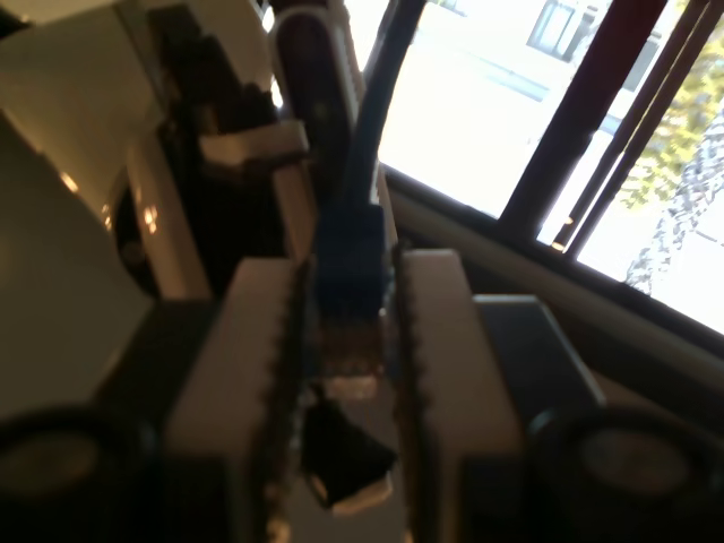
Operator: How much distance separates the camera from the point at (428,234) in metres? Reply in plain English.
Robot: 1.95 metres from the camera.
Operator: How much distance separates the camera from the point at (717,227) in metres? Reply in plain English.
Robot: 2.31 metres from the camera.
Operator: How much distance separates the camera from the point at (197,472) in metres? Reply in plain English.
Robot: 0.07 metres from the camera.
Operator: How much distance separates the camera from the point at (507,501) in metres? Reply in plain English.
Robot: 0.07 metres from the camera.
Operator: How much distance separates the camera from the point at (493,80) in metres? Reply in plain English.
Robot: 2.10 metres from the camera.
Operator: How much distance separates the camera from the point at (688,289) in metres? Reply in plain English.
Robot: 2.26 metres from the camera.
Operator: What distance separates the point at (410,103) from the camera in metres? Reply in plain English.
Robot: Around 2.08 metres.
